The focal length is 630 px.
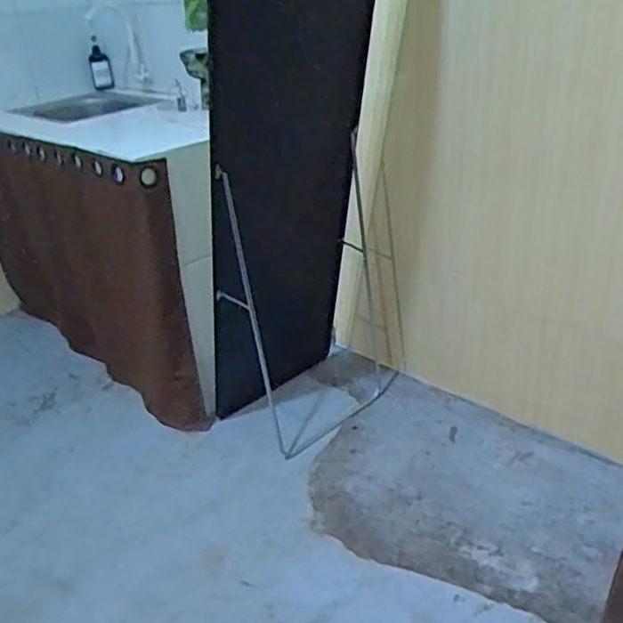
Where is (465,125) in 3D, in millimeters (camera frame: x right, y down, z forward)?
(381, -460, 1574)

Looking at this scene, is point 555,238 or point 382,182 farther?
point 382,182

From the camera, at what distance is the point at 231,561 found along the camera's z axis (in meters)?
1.424

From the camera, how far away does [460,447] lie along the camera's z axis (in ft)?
5.460

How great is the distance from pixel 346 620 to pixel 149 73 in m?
2.303

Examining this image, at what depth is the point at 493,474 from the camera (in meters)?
1.559

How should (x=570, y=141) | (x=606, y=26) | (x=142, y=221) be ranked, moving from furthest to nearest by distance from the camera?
(x=142, y=221), (x=570, y=141), (x=606, y=26)

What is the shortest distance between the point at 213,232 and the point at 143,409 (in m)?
0.632

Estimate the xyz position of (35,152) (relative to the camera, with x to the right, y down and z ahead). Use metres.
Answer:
(-0.860, -0.495, 1.975)

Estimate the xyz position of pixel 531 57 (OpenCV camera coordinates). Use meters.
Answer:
(0.488, -0.563, 1.407)

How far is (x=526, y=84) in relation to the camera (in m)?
1.433

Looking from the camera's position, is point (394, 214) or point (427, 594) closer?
point (427, 594)

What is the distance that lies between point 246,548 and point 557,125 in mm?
1185

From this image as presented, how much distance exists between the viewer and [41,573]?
137.4 centimetres

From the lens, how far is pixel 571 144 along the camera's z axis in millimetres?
1415

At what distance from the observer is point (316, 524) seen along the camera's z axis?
1460mm

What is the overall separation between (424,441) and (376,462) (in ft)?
0.507

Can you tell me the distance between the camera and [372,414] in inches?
72.53

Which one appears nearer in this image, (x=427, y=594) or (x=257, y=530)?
(x=427, y=594)

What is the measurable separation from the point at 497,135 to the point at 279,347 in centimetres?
82.7

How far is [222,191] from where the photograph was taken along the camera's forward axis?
4.951 ft

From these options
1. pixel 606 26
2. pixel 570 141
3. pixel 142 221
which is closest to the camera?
pixel 606 26

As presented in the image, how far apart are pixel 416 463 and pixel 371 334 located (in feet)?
1.644
